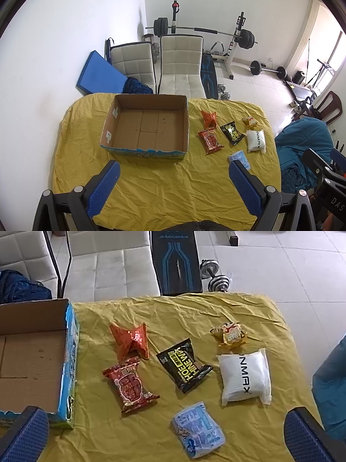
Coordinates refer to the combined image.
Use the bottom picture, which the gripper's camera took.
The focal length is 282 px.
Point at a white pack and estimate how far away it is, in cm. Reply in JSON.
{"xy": [245, 376], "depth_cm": 62.5}
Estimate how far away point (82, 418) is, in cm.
60.8
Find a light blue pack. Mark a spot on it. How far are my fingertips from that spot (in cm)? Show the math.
Where the fingertips would meet: pixel (167, 405), depth ≈ 12.9 cm
Light blue pack: pixel (198, 430), depth ≈ 56.4 cm
Forward = object depth − fingertip depth = 56.4 − 12.9 = 43.5 cm
Right of the fingertips ≈ 6.9 cm
Down from the fingertips ≈ 18.0 cm
Distance = √(forward² + right² + down²) = √(43.5² + 6.9² + 18.0²) = 47.6 cm
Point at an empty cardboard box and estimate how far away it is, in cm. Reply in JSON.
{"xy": [8, 370], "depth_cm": 64.7}
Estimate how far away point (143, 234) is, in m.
1.372
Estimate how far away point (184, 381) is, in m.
0.648
